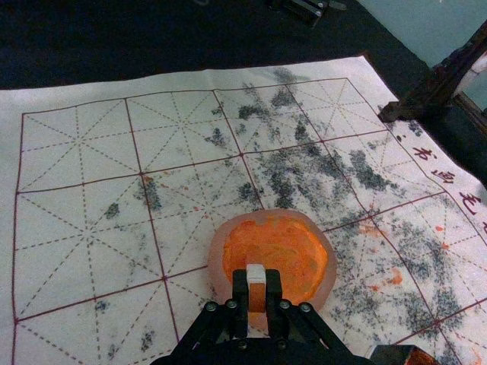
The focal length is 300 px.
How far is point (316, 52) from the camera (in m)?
0.437
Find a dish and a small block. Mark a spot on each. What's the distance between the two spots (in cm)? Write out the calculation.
Dish: pixel (221, 262), depth ≈ 22.1 cm
Small block: pixel (256, 276), depth ≈ 14.8 cm
Difference across the image ≈ 2.6 cm
Depth difference = 22.1 − 14.8 = 7.3 cm
Straight-line distance = √(difference across the image² + depth difference²) = √(2.6² + 7.3²) = 7.7 cm
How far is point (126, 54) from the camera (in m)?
0.359
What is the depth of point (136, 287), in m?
0.218
